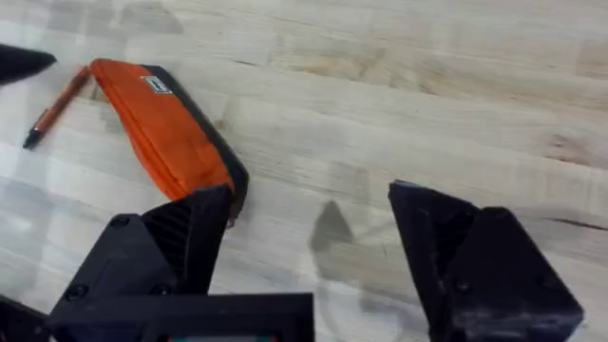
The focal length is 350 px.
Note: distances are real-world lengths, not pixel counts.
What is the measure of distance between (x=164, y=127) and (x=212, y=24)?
0.179 meters

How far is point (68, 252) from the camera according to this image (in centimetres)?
45.8

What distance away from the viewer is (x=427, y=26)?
1.310 feet

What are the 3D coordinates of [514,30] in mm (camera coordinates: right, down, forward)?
(224, -147, 377)

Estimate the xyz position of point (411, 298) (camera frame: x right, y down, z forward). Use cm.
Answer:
(10.7, 13.8, 36.0)

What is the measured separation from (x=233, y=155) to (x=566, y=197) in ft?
1.181

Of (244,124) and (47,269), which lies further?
(47,269)

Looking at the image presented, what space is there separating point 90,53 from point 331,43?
35.0 centimetres

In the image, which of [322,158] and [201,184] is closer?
[201,184]

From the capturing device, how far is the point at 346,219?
15.22 inches

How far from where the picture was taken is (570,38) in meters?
0.364

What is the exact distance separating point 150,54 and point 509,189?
1.554ft

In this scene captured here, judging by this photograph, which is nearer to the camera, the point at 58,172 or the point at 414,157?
the point at 414,157

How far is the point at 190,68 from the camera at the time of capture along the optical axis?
0.459m

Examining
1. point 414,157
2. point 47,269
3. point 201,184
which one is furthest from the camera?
point 47,269

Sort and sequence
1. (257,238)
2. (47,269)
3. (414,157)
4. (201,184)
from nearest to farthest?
(201,184)
(414,157)
(257,238)
(47,269)

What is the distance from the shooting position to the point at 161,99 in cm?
39.7

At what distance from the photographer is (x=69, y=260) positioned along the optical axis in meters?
0.456

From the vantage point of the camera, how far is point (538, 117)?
359 millimetres

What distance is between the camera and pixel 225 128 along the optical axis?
435mm

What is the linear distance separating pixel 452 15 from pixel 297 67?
0.187 m

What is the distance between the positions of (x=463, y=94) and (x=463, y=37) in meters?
0.066

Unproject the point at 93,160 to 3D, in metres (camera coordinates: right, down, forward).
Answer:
(-0.291, -0.008, 0.472)
